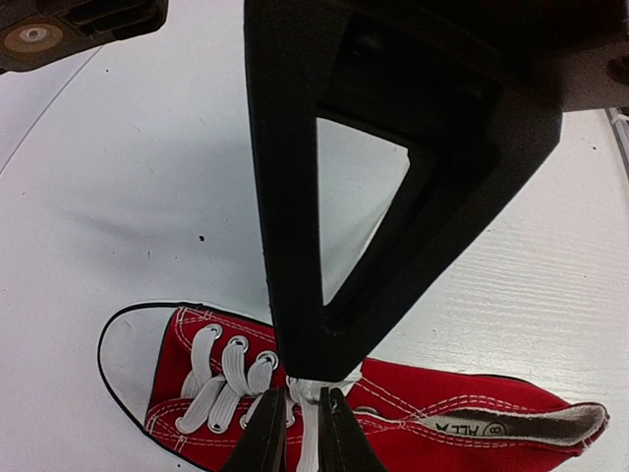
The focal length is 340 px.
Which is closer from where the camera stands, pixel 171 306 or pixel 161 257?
pixel 171 306

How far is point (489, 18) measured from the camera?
0.042 m

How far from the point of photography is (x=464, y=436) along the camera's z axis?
110 mm

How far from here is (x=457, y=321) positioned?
6.89 inches

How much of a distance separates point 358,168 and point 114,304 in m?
0.201

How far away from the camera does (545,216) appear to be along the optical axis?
19.5cm

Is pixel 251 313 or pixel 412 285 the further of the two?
pixel 251 313

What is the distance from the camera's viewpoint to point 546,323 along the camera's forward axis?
0.163 meters

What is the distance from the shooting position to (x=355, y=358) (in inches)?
2.89

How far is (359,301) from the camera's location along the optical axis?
72 mm

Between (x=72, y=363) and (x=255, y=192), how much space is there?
0.189 meters

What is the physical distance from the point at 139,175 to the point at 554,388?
1.137ft

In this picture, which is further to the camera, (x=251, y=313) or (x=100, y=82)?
(x=100, y=82)

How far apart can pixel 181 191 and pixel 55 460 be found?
235mm

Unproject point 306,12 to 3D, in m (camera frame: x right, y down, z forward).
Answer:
(0.000, -0.032, 0.042)

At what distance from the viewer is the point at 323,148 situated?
24.7 centimetres

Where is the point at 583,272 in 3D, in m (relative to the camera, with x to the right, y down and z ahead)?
(0.188, 0.029, 0.172)
